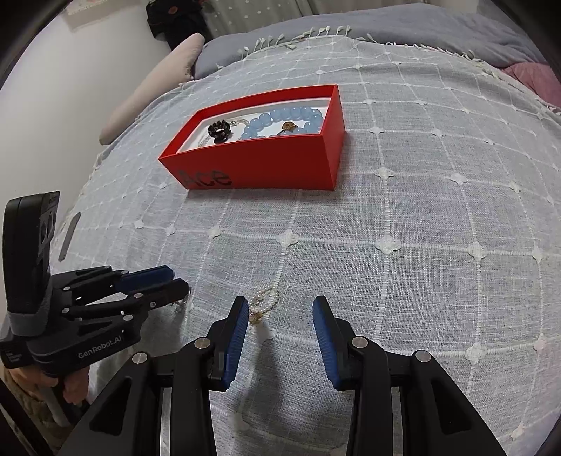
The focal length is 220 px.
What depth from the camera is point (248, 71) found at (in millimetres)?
443

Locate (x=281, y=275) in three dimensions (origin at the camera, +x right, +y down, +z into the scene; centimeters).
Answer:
(0.0, 2.0, 15.2)

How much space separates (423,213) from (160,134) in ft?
1.776

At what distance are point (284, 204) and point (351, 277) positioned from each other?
0.085m

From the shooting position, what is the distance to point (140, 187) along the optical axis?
308mm

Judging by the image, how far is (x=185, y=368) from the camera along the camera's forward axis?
0.061 meters

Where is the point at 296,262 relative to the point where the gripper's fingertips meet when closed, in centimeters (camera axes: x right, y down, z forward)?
(0.9, -2.5, 2.3)

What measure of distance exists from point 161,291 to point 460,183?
0.263 m

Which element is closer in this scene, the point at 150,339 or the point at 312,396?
the point at 312,396

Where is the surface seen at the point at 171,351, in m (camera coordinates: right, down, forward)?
(-0.093, 0.089, 0.151)

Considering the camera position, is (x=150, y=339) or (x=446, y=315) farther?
(x=150, y=339)

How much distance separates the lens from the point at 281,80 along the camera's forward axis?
12.94 inches

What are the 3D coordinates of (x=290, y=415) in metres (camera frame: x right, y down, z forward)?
(0.006, 0.104, 0.104)

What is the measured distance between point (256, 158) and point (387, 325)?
0.153 metres

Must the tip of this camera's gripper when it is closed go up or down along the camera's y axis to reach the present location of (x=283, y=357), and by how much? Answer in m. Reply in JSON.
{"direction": "down", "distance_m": 0.034}

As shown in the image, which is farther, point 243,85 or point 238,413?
point 243,85

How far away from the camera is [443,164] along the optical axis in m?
0.146

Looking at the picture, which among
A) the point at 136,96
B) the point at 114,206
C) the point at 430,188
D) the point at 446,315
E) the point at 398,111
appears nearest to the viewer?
the point at 446,315

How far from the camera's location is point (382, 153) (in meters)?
0.174

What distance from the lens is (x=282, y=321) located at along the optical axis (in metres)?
0.137

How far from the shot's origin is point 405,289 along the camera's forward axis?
0.118 meters

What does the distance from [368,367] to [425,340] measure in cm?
6.9

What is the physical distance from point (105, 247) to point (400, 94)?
506 mm

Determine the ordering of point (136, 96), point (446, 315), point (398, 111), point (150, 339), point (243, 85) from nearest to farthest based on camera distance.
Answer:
point (446, 315) < point (150, 339) < point (398, 111) < point (243, 85) < point (136, 96)

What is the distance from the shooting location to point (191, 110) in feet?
1.338

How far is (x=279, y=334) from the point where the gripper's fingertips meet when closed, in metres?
0.021

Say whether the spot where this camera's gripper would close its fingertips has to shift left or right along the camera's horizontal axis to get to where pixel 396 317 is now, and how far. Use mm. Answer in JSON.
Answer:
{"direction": "right", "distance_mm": 68}
